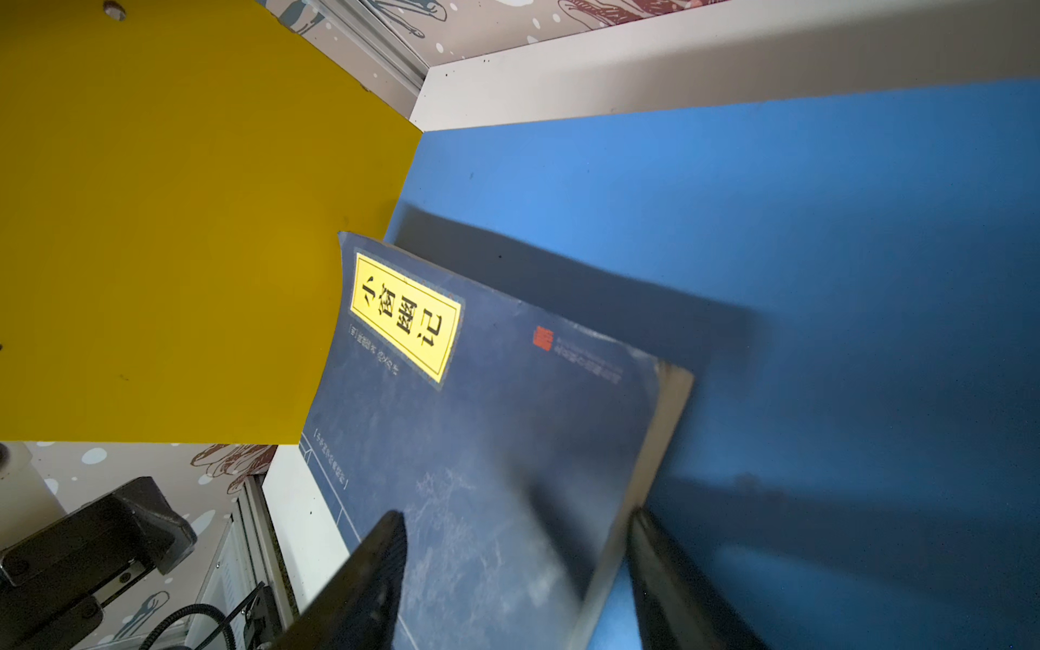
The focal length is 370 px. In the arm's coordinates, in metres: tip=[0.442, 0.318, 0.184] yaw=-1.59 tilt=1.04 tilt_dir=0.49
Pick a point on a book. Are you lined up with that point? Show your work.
Book: at (489, 421)
Going straight down, the gripper lands at: (538, 524)
Error right in the picture ≈ -0.018 m
Error up in the picture ≈ 0.028 m
Picture right, in the arm's axes = (cos(yaw), sin(yaw)) = (cos(-1.59), sin(-1.59)) = (-0.019, -1.000)
Picture up, in the arm's axes = (-sin(yaw), cos(yaw)) = (1.000, -0.019)
Move = error right · picture right + error up · picture up = -0.018 · (-0.019, -1.000) + 0.028 · (1.000, -0.019) = (0.028, 0.017) m
Goal = tip + move = (0.442, 0.318) + (0.028, 0.017) = (0.470, 0.335) m
Length of the move = √(0.028² + 0.017²) = 0.033 m
Lined up (within 0.02 m)? 0.033 ≥ 0.02, so no
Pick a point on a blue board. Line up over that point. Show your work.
Blue board: at (825, 233)
Going straight down, the gripper lands at: (538, 524)
Error right in the picture ≈ 0.079 m
Error up in the picture ≈ 0.062 m
Picture right, in the arm's axes = (cos(yaw), sin(yaw)) = (cos(-1.59), sin(-1.59)) = (-0.019, -1.000)
Picture up, in the arm's axes = (-sin(yaw), cos(yaw)) = (1.000, -0.019)
Move = error right · picture right + error up · picture up = 0.079 · (-0.019, -1.000) + 0.062 · (1.000, -0.019) = (0.060, -0.080) m
Goal = tip + move = (0.442, 0.318) + (0.060, -0.080) = (0.502, 0.238) m
Length of the move = √(0.060² + (-0.080)²) = 0.100 m
Lined up before moving (within 0.02 m)? 0.100 ≥ 0.02, so no
